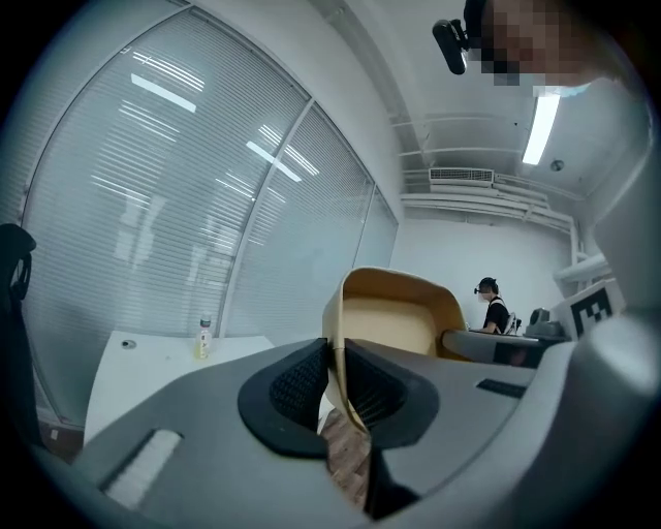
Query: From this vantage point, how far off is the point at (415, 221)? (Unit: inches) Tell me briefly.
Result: The point at (415, 221) is at a depth of 97.1 inches.
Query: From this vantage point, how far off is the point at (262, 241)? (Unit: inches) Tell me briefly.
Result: The point at (262, 241) is at a depth of 32.4 inches.
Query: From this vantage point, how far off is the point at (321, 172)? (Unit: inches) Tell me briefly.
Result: The point at (321, 172) is at a depth of 41.1 inches.
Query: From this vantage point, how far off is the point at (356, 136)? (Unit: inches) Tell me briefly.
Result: The point at (356, 136) is at a depth of 47.7 inches.
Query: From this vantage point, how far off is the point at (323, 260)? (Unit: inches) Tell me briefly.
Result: The point at (323, 260) is at a depth of 48.1 inches.
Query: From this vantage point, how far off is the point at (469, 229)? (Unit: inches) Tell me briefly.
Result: The point at (469, 229) is at a depth of 79.2 inches.
